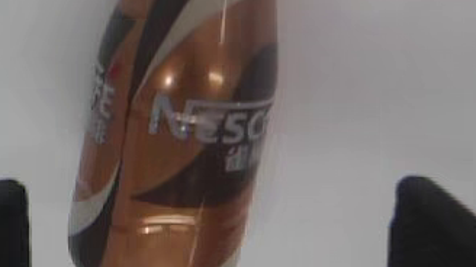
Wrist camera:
how far do the fingers have to go forward to get to the coffee at (183, 28)
(1) 26 centimeters (2) 15 centimeters (3) 5 centimeters (4) 9 centimeters
Answer: 4
